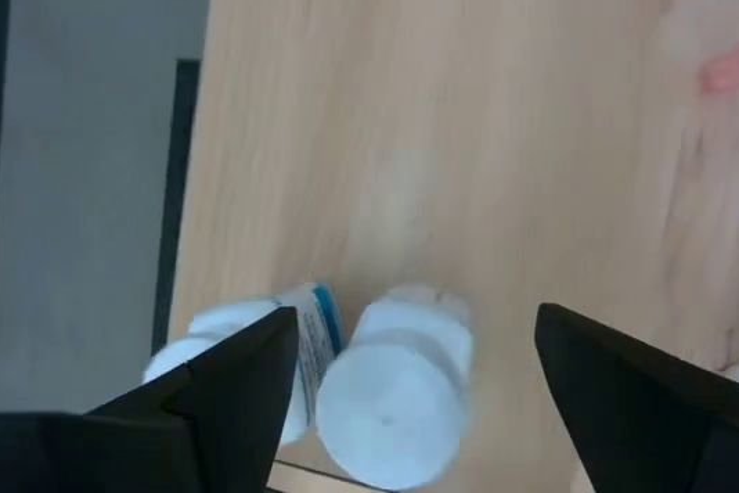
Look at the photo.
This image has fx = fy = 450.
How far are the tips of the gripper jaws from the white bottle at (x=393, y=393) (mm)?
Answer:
19 mm
